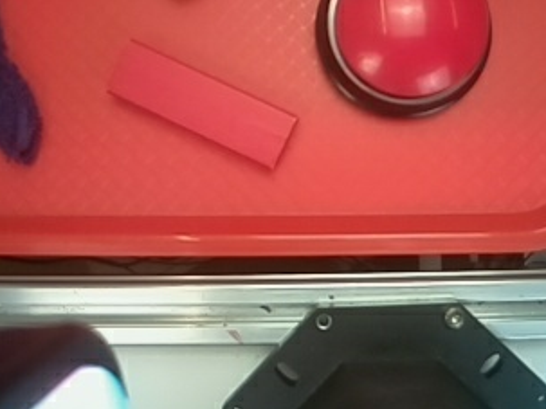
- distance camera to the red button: 0.259 m.
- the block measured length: 0.086 m.
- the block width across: 0.026 m.
